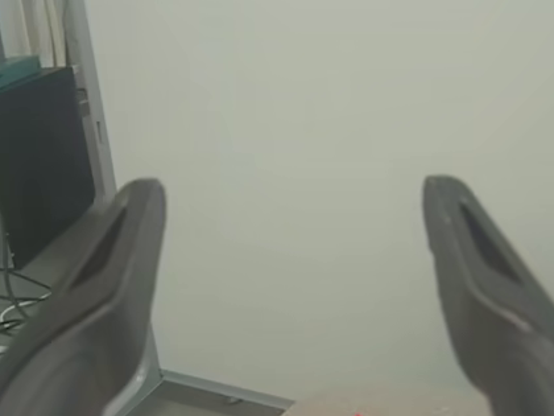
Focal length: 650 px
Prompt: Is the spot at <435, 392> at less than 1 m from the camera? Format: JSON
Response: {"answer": true}

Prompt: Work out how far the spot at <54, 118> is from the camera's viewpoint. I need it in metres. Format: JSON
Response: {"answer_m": 1.851}

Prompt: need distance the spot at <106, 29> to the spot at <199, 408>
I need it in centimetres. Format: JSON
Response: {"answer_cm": 64.6}

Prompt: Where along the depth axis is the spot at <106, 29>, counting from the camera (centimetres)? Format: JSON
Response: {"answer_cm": 90.5}

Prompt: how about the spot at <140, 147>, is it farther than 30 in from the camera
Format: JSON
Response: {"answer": true}

